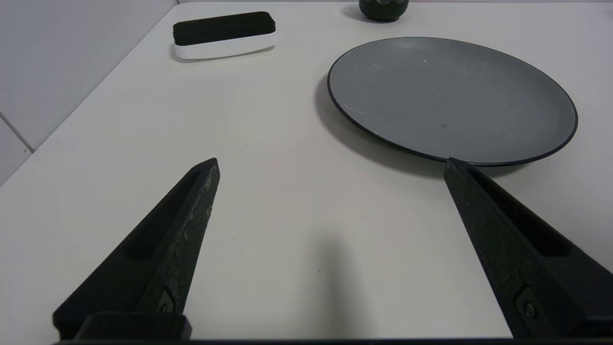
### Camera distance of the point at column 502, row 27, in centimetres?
approximately 45.0 centimetres

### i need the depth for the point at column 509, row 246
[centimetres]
approximately 8.1 centimetres

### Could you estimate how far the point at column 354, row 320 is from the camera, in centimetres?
approximately 17.3 centimetres

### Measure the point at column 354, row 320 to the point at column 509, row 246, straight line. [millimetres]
approximately 115 millimetres

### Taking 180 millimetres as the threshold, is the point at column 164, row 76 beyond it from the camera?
yes

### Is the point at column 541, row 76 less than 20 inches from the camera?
yes

